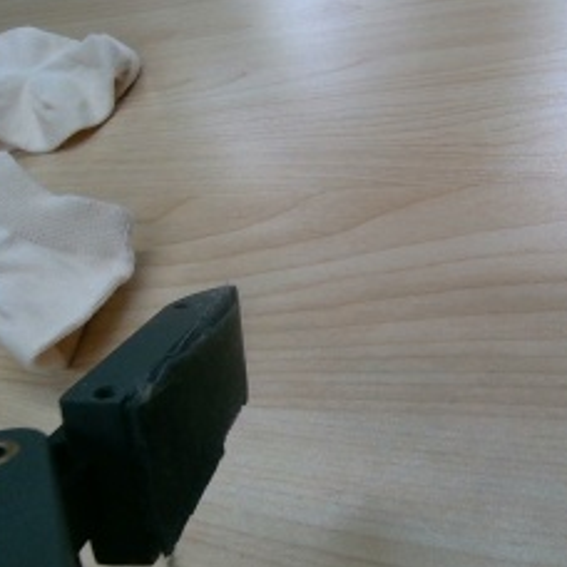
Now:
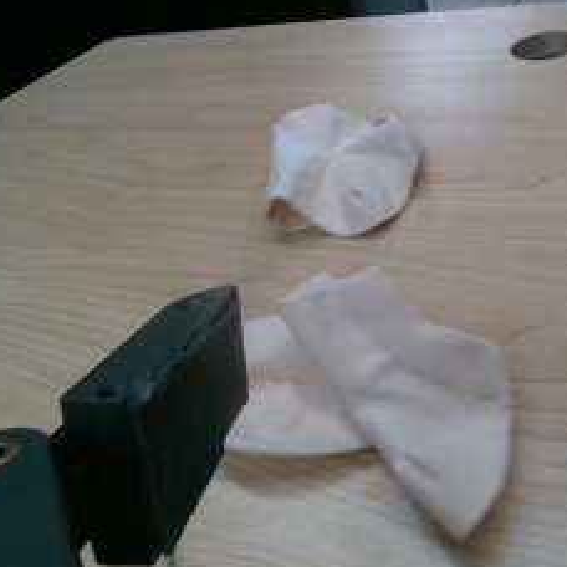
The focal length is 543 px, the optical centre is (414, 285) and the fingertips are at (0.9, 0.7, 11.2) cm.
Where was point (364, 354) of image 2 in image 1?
out of view
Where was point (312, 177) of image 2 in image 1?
[5, 97]
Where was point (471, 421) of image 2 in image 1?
[91, 279]
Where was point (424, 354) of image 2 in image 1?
[44, 223]
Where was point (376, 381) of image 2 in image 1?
out of view
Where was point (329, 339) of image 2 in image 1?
out of view
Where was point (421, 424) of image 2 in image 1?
[33, 286]
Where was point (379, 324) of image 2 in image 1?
[1, 202]
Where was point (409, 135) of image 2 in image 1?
[107, 45]
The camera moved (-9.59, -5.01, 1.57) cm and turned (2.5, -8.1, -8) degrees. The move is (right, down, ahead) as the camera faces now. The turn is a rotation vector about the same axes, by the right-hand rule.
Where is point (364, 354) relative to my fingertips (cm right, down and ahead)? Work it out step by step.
Match in image 1: out of view, so can't triangulate
Depth ≈ 18.0 cm
Right of the camera = (x − centre x) × depth ÷ focal length = (364 − 414) × 18.0 ÷ 543 = -1.7 cm
Down from the camera = (y − centre y) × depth ÷ focal length = (354 − 285) × 18.0 ÷ 543 = 2.3 cm
Offset = (right, down, depth) − fingertips = (-1.7, 2.3, 18.0) − (0.9, 0.7, 11.2) = (-2.6, 1.6, 6.8) cm
Between the fingers? no
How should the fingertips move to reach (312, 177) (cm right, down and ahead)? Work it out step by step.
Match in image 1: (5, 97)
Lens distortion: small
Without the rotation = (5, 97) rotated by (-2.5, 8.1, 8) degrees = (144, 93)
Shift in x = 144 − 312 = -168 px
Pixels from centre = 144 − 414 = -270 px
Depth = (focal length × move right − pixels from centre × move ahead) ÷ shift = (543 × (-9.59) − (-270) × 1.57) ÷ (-168) = (-5207.37 − (-423.9)) ÷ (-168) = -4783.47 ÷ (-168) = 28.5 cm
Right of the camera = (x − centre x) × depth ÷ focal length = (312 − 414) × 28.5 ÷ 543 = -5.4 cm
Down from the camera = (y − centre y) × depth ÷ focal length = (177 − 285) × 28.5 ÷ 543 = -5.7 cm
Offset = (right, down, depth) − fingertips = (-5.4, -5.7, 28.5) − (0.9, 0.7, 11.2) = (-6.3, -6.4, 17.3) cm
Between the fingers? no
